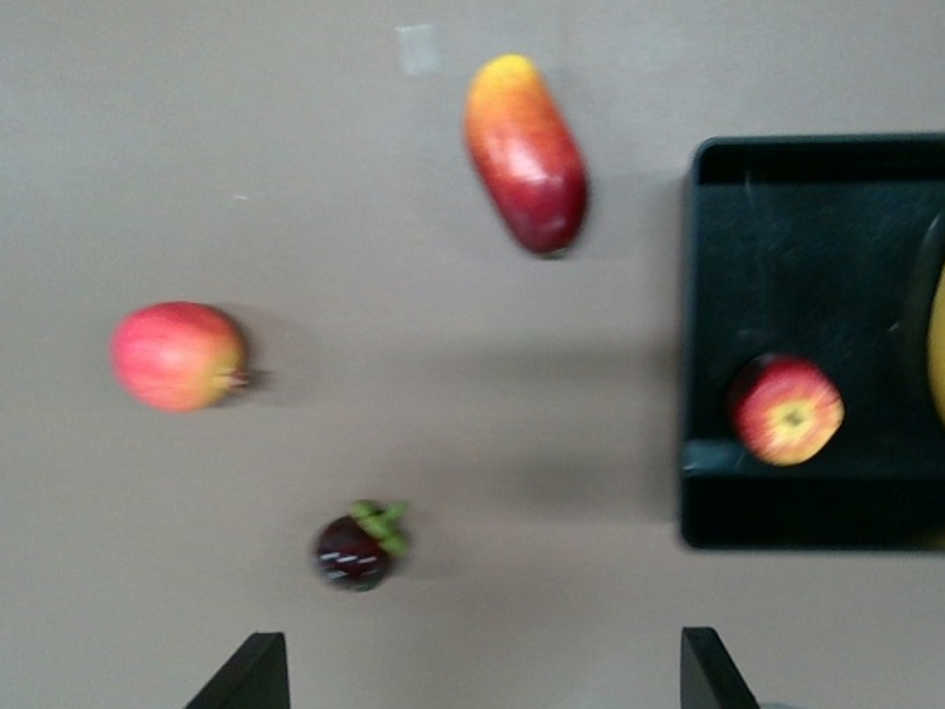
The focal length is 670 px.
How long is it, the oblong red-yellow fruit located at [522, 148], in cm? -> 11.9 cm
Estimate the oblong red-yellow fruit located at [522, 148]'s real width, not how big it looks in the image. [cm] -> 6.1 cm
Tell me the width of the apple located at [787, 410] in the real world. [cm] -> 7.0 cm
